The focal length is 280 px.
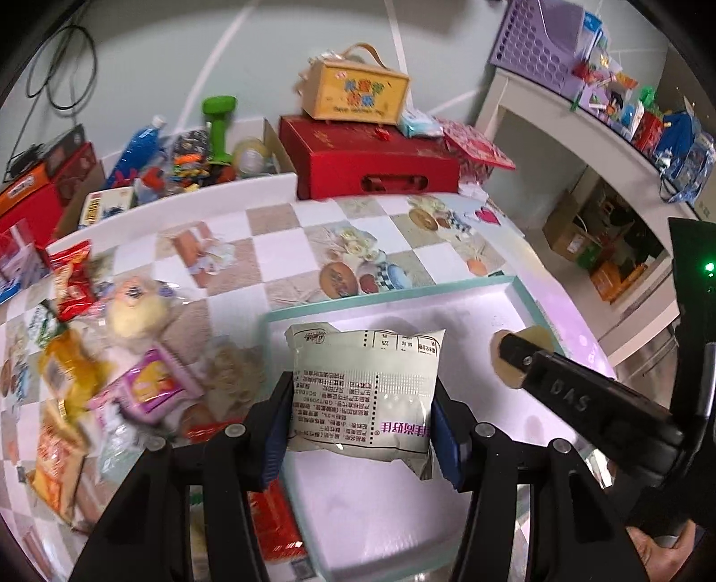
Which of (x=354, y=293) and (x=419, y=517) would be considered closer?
(x=419, y=517)

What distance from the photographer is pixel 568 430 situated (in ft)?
0.72

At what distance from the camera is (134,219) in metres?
0.26

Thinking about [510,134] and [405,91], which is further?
[510,134]

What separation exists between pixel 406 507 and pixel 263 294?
0.768ft

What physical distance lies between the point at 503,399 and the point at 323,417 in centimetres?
21.6

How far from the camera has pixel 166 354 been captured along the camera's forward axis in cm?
18.8

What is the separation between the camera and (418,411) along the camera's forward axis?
96 mm

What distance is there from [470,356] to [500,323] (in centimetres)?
6.8

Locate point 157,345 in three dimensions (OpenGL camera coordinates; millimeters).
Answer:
(-170, -33, -188)

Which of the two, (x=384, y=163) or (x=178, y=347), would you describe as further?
(x=384, y=163)

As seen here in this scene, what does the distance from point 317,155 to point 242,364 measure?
0.33 metres

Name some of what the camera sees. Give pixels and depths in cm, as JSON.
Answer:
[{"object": "teal tray", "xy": [515, 291], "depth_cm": 30.4}, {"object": "worktop", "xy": [278, 251], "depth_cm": 29.7}, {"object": "pale packet", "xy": [365, 390], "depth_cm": 9.8}]

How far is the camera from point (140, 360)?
0.559ft

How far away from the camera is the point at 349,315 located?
25.8 cm

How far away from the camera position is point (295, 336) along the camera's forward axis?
0.372ft

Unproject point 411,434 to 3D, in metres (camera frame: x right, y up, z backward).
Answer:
(0.020, -0.047, -0.093)

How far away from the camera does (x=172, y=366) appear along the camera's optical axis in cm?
18.4
